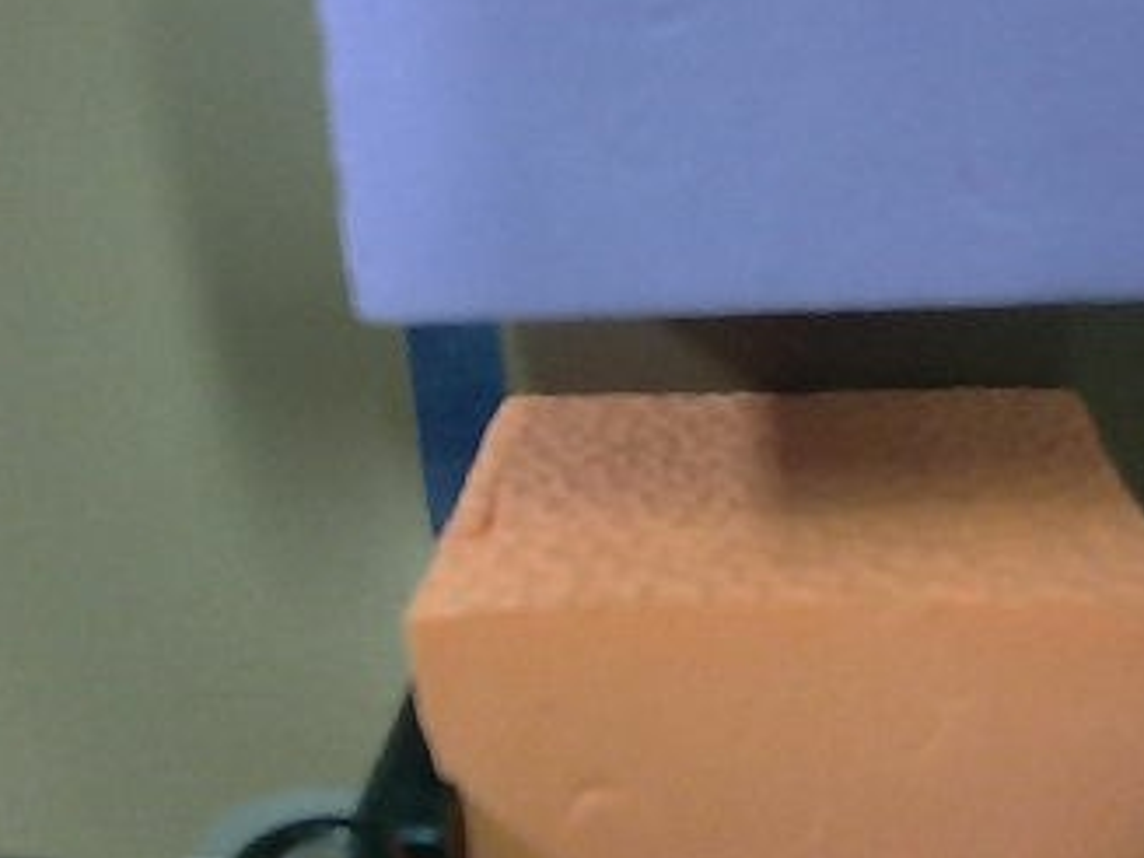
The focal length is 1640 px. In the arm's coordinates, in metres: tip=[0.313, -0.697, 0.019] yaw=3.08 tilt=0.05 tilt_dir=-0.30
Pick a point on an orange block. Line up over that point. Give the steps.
Orange block: at (816, 688)
Where the gripper would land: (786, 693)
Offset right in the picture ≈ 0.002 m
Offset up in the picture ≈ 0.017 m
Picture right, in the arm's axes = (cos(yaw), sin(yaw)) = (cos(3.08), sin(3.08)) = (-0.998, 0.062)
Picture up, in the arm's axes = (-sin(yaw), cos(yaw)) = (-0.062, -0.998)
Move = offset right × picture right + offset up × picture up = 0.002 × (-0.998, 0.062) + 0.017 × (-0.062, -0.998) = (-0.003, -0.017) m
Goal = tip + move = (0.313, -0.697) + (-0.003, -0.017) = (0.310, -0.714) m
Distance to move = √((-0.003)² + (-0.017)²) = 0.017 m
Lined up before the move (within 0.02 m)? 0.017 < 0.02, so yes
